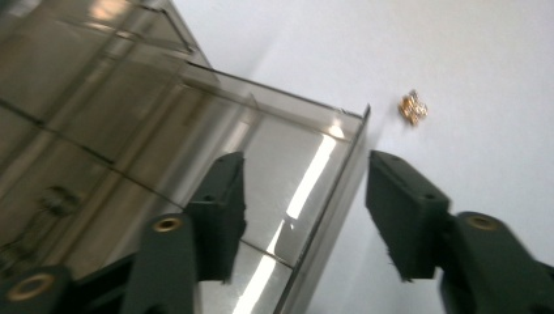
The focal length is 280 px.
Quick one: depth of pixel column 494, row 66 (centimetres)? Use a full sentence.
The distance from the camera to pixel column 494, row 66 is 15.8 centimetres.
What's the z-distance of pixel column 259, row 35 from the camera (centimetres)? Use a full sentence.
The z-distance from the camera to pixel column 259, row 35 is 20.9 centimetres.
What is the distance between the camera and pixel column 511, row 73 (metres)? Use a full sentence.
From where the picture was taken, pixel column 511, row 73 is about 0.154 metres away.
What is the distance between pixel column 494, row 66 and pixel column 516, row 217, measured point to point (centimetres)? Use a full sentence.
The estimated distance from pixel column 516, row 217 to pixel column 494, row 66 is 8.6 centimetres.
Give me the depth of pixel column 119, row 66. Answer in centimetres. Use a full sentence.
The distance between the lens and pixel column 119, row 66 is 12.6 centimetres.
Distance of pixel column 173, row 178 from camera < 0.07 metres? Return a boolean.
False
